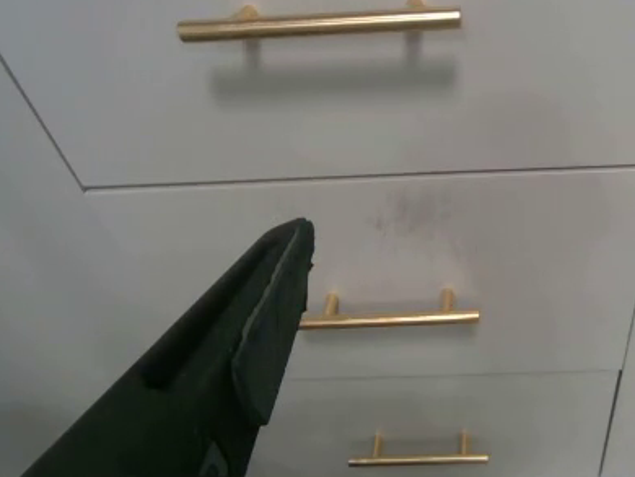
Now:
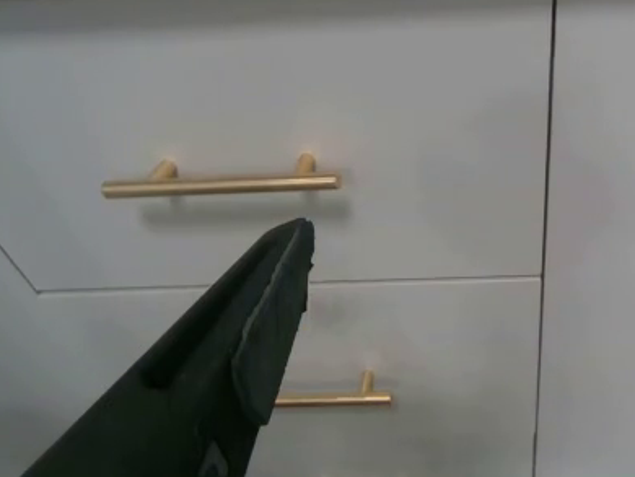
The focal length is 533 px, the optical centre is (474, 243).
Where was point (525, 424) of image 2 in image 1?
[611, 357]
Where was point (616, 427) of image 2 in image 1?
out of view
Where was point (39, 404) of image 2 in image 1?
[81, 335]
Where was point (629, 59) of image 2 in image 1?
out of view
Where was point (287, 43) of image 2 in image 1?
out of view
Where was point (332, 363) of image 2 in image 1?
[410, 279]
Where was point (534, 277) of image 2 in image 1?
out of view
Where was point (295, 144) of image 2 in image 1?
out of view
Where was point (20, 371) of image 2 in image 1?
[62, 293]
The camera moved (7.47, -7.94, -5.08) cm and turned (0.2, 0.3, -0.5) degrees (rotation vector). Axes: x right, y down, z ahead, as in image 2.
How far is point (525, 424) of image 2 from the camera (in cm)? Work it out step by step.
In image 1: (611, 357)
Lens distortion: small
Without the rotation = (611, 357) rotated by (-0.2, -0.3, 0.5) degrees = (607, 360)
Disparity in x = 607 - 525 = 82 px
Pixels from centre = 607 - 474 = 133 px
Depth = (focal length * move right - pixels from centre * move ahead) / disparity = (533 * 7.47 - 133 * (-5.08)) / 82 = (3981.51 - (-675.64)) / 82 = 4657.15 / 82 = 56.8 cm
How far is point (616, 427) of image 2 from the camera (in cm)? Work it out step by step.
In image 1: out of view, so can't triangulate
Estimated depth ~ 57.4 cm
